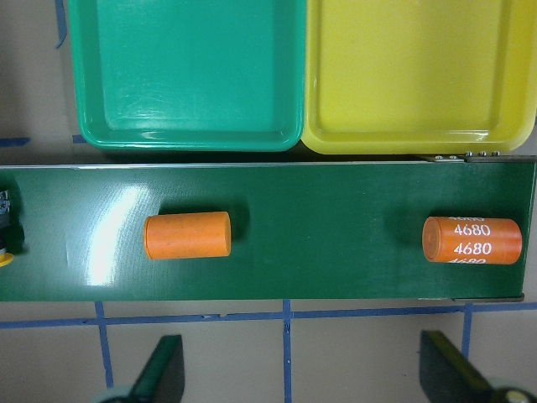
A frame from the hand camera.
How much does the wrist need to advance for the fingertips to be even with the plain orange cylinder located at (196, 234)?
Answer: 22.7 cm
